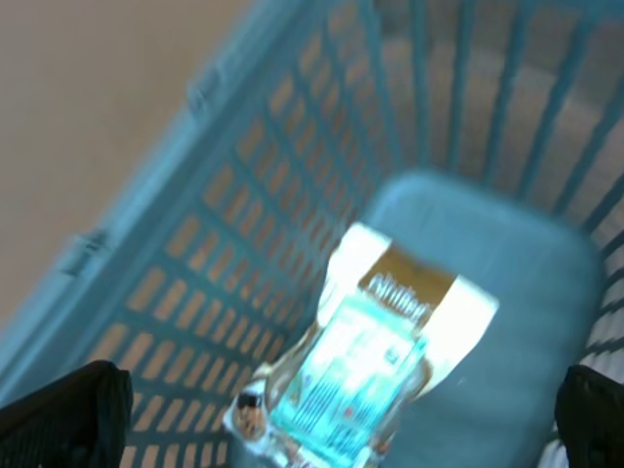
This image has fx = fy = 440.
- I'd like the distance from the camera to the point at (31, 252). I need it in millimeters. A rough figure will do.
- 390 mm
- Can you tell me which is farther away, the point at (487, 40) or the point at (352, 239)?
- the point at (352, 239)
- What's the camera's distance to the point at (269, 26)? I need it in millimeters. A rough figure will do.
- 256 mm
